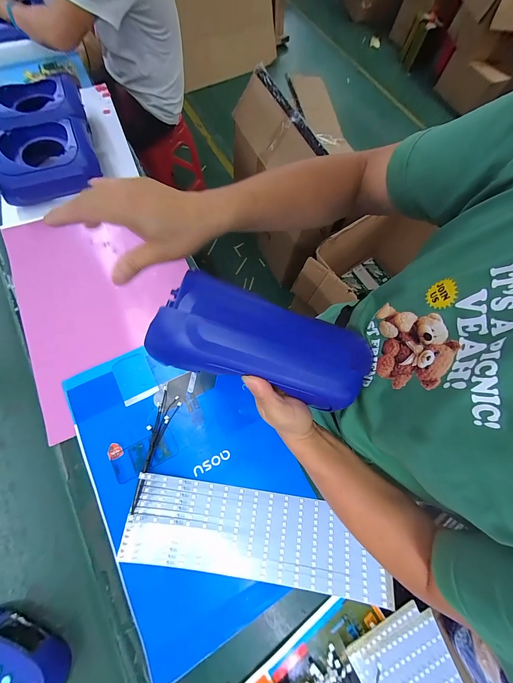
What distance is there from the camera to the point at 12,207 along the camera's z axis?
0.60 m

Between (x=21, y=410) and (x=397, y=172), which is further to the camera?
(x=21, y=410)

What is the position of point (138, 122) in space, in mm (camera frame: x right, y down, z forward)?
(-458, -852, 1003)

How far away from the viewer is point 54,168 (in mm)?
562

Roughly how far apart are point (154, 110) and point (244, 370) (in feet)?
4.08

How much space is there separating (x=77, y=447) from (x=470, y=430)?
575mm

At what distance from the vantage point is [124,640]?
1.277 feet

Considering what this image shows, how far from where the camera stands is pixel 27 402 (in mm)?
493

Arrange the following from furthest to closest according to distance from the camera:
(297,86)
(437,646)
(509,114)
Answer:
1. (297,86)
2. (437,646)
3. (509,114)

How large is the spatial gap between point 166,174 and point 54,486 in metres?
1.40

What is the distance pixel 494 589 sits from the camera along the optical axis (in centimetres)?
18.5

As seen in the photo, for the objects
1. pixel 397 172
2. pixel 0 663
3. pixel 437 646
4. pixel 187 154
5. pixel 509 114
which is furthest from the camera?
pixel 187 154

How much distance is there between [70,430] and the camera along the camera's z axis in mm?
479

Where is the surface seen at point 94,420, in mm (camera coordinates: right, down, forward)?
(-306, 149, 488)

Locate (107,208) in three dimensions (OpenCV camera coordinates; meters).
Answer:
(-0.126, -0.112, 0.218)

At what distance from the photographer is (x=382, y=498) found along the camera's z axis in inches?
10.97

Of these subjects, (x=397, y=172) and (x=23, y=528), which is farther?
(x=23, y=528)

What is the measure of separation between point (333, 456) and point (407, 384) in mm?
112

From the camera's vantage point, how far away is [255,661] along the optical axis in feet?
1.28

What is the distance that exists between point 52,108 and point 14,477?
799 millimetres

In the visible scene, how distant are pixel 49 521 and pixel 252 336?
50.8 cm

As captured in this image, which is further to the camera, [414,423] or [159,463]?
[159,463]

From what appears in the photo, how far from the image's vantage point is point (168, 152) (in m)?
1.22
